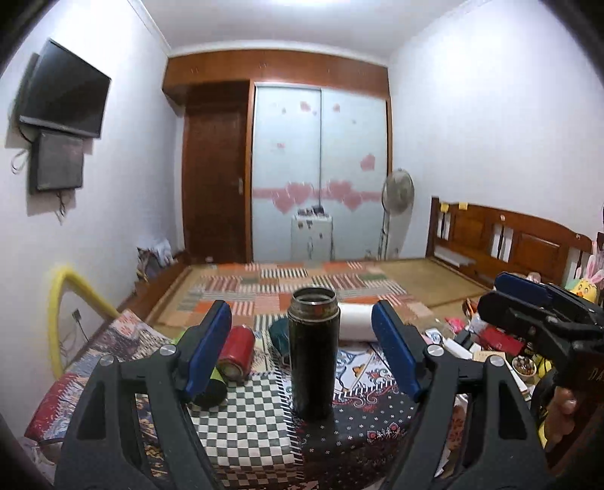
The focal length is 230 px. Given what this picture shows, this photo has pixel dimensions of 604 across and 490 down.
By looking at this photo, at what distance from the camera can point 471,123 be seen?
3.737 ft

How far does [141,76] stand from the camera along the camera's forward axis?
1264 millimetres

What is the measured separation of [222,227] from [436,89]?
2.81 meters

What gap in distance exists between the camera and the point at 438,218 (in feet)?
5.39

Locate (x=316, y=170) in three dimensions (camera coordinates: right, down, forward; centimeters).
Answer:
(13.9, -73.9, 227.7)

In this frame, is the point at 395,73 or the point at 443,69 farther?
the point at 395,73

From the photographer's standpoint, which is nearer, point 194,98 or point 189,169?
point 194,98

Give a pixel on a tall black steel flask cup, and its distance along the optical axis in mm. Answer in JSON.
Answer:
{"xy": [312, 351], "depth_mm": 245}

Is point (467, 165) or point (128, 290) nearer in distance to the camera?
point (467, 165)

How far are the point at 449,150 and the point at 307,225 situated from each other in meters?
1.36

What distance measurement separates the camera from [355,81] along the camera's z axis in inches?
81.40

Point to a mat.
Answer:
[302, 283]

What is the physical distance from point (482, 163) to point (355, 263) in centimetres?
117.4

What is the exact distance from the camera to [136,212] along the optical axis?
5.432ft

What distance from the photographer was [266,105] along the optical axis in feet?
6.70

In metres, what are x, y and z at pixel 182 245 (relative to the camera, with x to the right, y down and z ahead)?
(-1.589, 0.031, 2.801)

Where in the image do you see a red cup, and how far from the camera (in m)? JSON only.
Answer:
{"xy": [236, 349], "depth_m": 0.372}

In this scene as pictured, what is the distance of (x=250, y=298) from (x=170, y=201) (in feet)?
7.01

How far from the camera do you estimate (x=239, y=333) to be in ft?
1.38

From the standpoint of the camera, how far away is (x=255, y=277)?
52.60 inches
